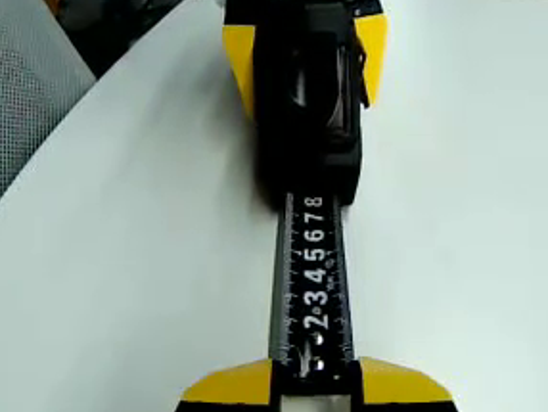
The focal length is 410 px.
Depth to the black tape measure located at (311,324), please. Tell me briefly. 130 millimetres.
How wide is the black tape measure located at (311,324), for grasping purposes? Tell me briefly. It's about 26 millimetres across.
